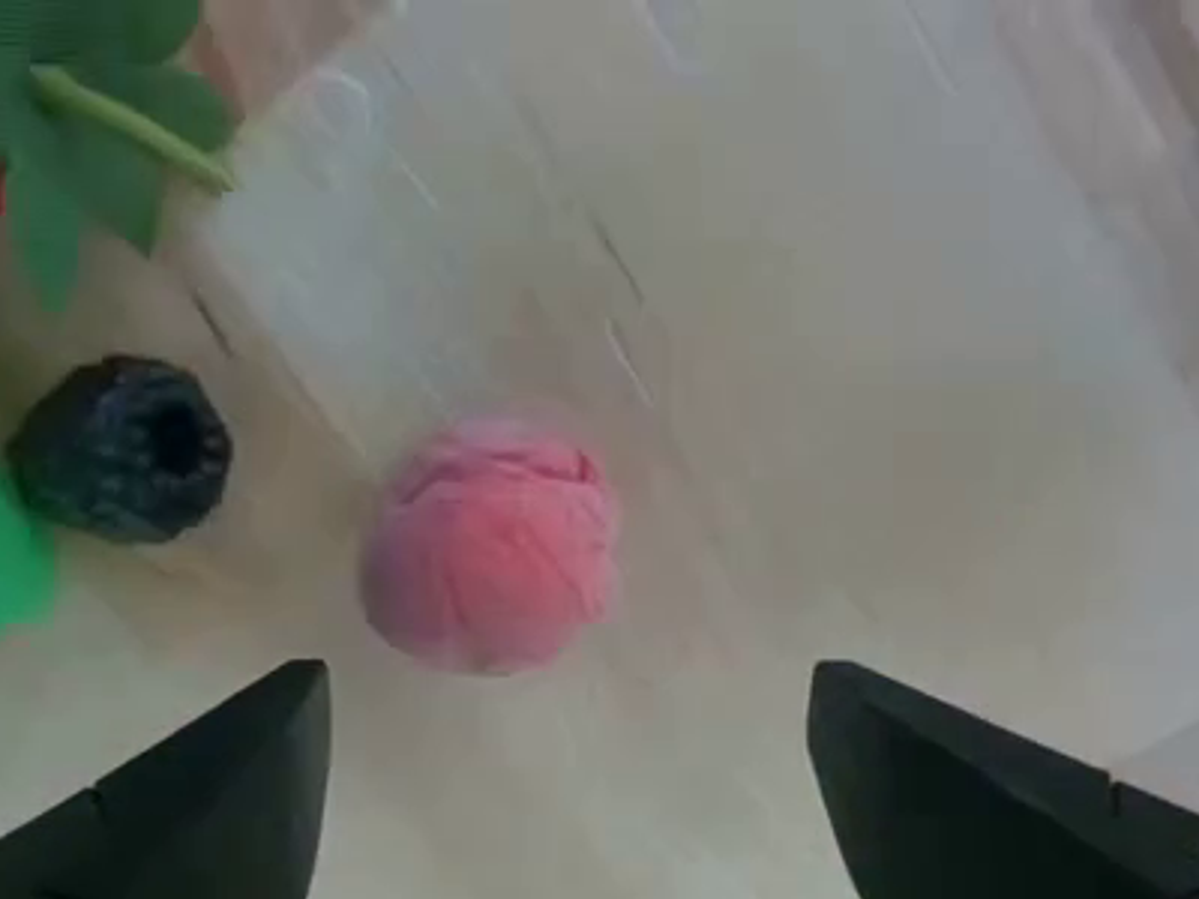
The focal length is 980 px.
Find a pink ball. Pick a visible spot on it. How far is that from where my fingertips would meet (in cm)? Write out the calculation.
Where the fingertips would meet: pixel (599, 707), depth ≈ 10.9 cm
Pink ball: pixel (493, 540), depth ≈ 10.3 cm
Forward = object depth - fingertip depth = 10.3 - 10.9 = -0.6 cm
Right of the fingertips ≈ -1.2 cm
Down from the fingertips ≈ -1.9 cm
Straight-line distance = sqrt(forward^2 + right^2 + down^2) = sqrt((-0.6)^2 + (-1.2)^2 + (-1.9)^2) = 2.3 cm
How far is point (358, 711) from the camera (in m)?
0.141
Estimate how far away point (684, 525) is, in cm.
12.6
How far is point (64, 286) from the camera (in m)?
0.116
